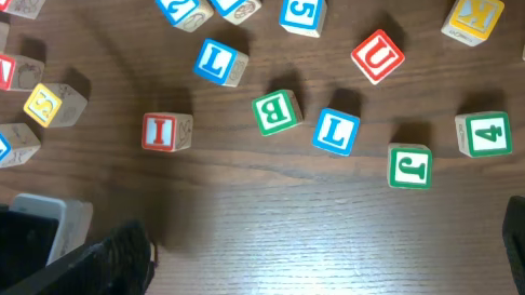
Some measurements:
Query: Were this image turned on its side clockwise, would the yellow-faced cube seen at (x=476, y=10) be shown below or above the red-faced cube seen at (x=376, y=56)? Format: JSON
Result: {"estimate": "below"}
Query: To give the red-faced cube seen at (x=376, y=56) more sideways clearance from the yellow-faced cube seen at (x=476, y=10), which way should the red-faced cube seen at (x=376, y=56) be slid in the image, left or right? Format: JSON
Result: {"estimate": "left"}
